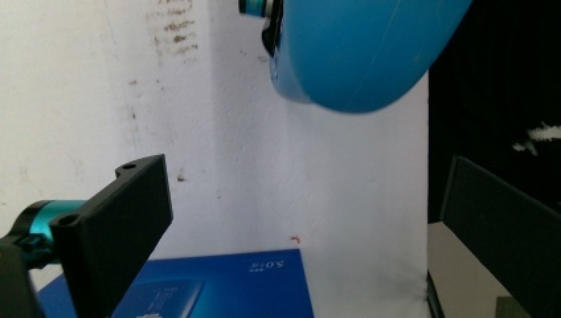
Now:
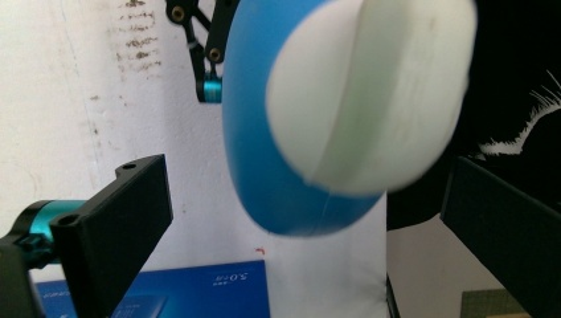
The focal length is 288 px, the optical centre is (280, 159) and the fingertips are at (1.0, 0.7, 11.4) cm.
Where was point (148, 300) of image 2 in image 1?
[186, 284]
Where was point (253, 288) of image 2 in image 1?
[291, 275]
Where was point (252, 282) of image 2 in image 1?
[288, 270]
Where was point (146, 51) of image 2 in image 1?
[183, 34]
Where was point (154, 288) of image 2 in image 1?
[190, 273]
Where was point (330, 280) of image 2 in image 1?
[367, 273]
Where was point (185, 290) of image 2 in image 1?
[222, 276]
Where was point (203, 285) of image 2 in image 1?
[239, 271]
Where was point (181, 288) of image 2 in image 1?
[218, 273]
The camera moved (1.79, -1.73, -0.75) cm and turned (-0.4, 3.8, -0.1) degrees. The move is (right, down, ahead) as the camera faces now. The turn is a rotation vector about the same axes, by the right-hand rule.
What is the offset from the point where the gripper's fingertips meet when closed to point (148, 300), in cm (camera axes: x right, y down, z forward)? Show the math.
Match in image 1: (186, 284)
Lens distortion: small
Without the rotation = (186, 284) rotated by (0.4, -3.8, 0.1) degrees = (164, 284)
Shift in x = 164 − 148 = 16 px
Pixels from centre = 164 − 280 = -116 px
Depth = (focal length × move right − pixels from centre × move ahead) ÷ shift = (288 × 1.79 − (-116) × (-0.75)) ÷ 16 = (515.52 − 87) ÷ 16 = 428.52 ÷ 16 = 26.8 cm
Right of the camera = (x − centre x) × depth ÷ focal length = (148 − 280) × 26.8 ÷ 288 = -12.3 cm
Down from the camera = (y − centre y) × depth ÷ focal length = (300 − 159) × 26.8 ÷ 288 = 13.1 cm
Offset = (right, down, depth) − fingertips = (-12.3, 13.1, 26.8) − (1.0, 0.7, 11.4) = (-13.3, 12.4, 15.4) cm
Would closing now pinch that exact spot? no
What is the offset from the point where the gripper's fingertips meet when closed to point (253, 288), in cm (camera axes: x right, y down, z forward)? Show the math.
Match in image 1: (291, 275)
Lens distortion: small
Without the rotation = (291, 275) rotated by (0.4, -3.8, 0.1) degrees = (272, 273)
Shift in x = 272 − 253 = 19 px
Pixels from centre = 272 − 280 = -8 px
Depth = (focal length × move right − pixels from centre × move ahead) ÷ shift = (288 × 1.79 − (-8) × (-0.75)) ÷ 19 = (515.52 − 6) ÷ 19 = 509.52 ÷ 19 = 26.8 cm
Right of the camera = (x − centre x) × depth ÷ focal length = (253 − 280) × 26.8 ÷ 288 = -2.5 cm
Down from the camera = (y − centre y) × depth ÷ focal length = (288 − 159) × 26.8 ÷ 288 = 12.0 cm
Offset = (right, down, depth) − fingertips = (-2.5, 12.0, 26.8) − (1.0, 0.7, 11.4) = (-3.5, 11.3, 15.4) cm
Would closing now pinch that exact spot? no
